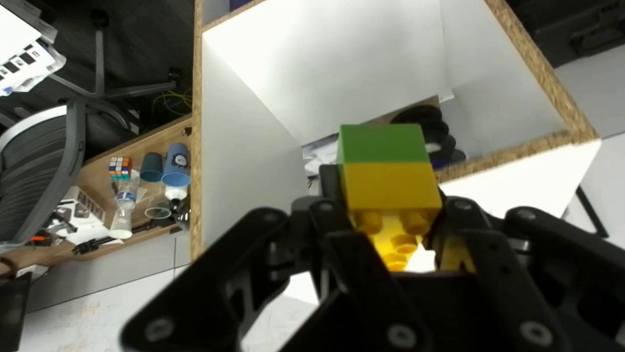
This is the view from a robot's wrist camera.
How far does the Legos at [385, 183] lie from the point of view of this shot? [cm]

13.7 cm

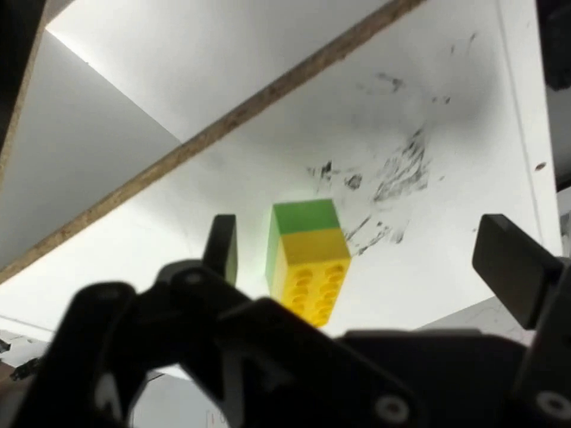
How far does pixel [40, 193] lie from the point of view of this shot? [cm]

30.2 cm

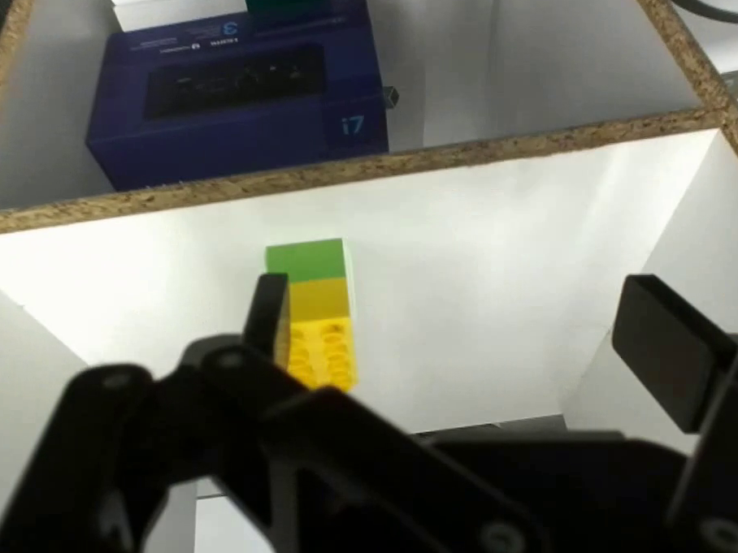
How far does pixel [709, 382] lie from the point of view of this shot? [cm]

12.5 cm

